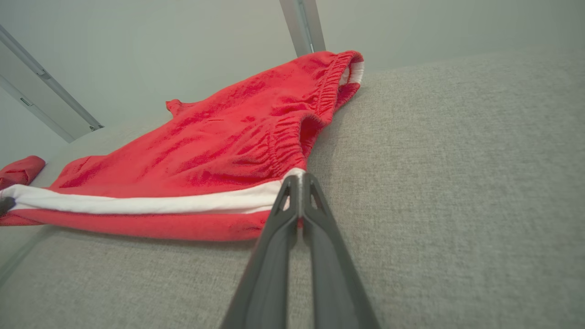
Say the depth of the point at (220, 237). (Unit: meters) Roughly 0.137m.
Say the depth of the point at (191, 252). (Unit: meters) Roughly 0.148m.
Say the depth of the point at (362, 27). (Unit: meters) Roughly 0.483m.
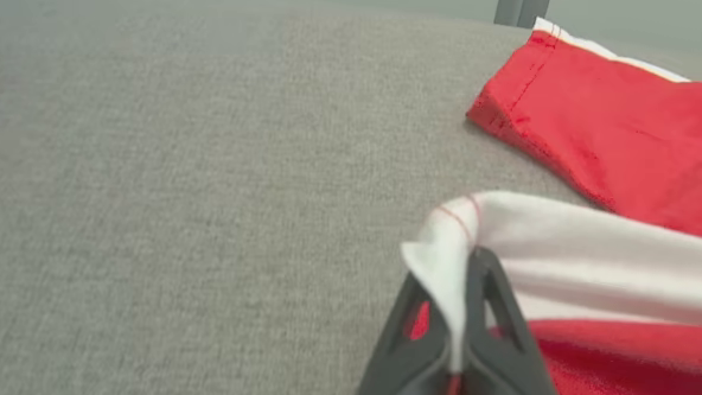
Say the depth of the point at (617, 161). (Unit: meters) Roughly 0.259m.
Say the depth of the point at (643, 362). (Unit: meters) Roughly 0.117m.
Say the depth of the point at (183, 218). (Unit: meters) Roughly 0.218m.
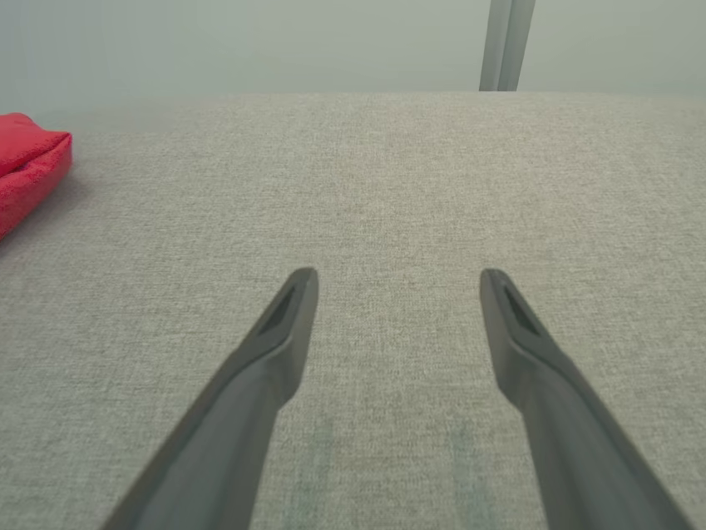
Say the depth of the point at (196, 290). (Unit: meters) Roughly 0.192m.
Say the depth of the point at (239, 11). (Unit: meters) Roughly 0.599m.
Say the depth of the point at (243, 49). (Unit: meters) Roughly 0.635m.
